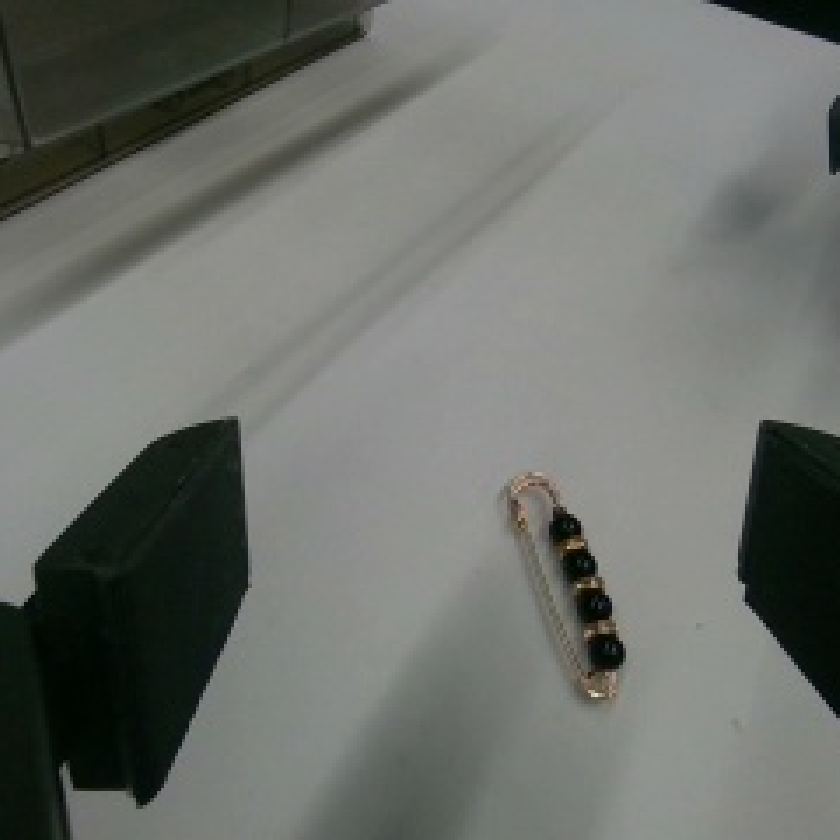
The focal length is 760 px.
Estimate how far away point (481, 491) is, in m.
0.186
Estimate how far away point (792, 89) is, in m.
0.367
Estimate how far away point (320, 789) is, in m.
0.138
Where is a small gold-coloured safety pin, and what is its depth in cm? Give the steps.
Pixel: (593, 673)
Edges: (524, 473), (614, 697)
Size in pixels = √((614 - 524)² + (697 - 473)²) = 241 px
Real size ≈ 5.4 cm
Depth = focal length × real size / size in pixels = 760 × 5.4 / 241 = 17.0 cm
